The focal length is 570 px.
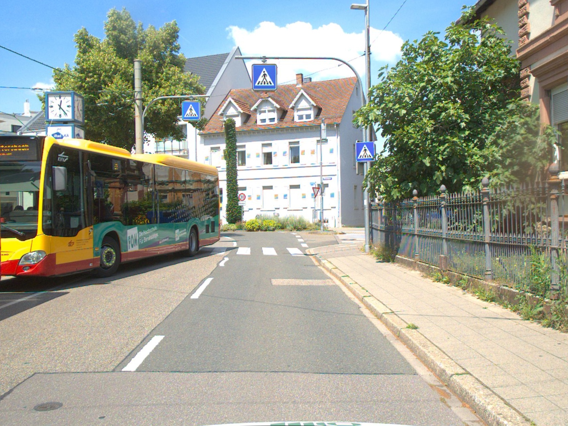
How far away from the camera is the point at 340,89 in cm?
5253

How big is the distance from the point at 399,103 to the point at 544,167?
12.0 feet

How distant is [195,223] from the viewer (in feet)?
63.5

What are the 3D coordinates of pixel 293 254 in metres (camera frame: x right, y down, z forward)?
(0.33, 1.42, 20.45)

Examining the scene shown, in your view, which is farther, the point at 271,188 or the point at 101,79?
the point at 271,188

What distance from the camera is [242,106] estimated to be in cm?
5330

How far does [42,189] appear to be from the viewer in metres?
11.0

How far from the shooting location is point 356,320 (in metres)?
8.11

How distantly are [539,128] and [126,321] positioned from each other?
10.6 m

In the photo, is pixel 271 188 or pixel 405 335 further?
pixel 271 188

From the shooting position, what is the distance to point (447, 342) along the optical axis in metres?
6.20

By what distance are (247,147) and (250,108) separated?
4.82 meters

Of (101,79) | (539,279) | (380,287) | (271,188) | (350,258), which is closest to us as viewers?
(539,279)

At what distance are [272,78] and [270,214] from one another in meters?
26.5

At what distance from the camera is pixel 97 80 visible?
27.6m

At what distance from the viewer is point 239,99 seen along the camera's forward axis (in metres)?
56.5

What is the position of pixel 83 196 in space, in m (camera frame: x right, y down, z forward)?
(-4.35, -0.35, 12.44)

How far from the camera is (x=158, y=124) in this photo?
106 feet

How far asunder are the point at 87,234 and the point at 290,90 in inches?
1756

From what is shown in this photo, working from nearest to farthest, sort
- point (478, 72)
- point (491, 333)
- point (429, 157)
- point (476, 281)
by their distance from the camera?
1. point (491, 333)
2. point (476, 281)
3. point (429, 157)
4. point (478, 72)

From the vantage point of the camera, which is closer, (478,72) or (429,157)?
(429,157)

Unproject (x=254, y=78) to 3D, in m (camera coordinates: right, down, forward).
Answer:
(-0.96, -4.10, 18.29)

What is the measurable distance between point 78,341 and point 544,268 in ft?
18.1
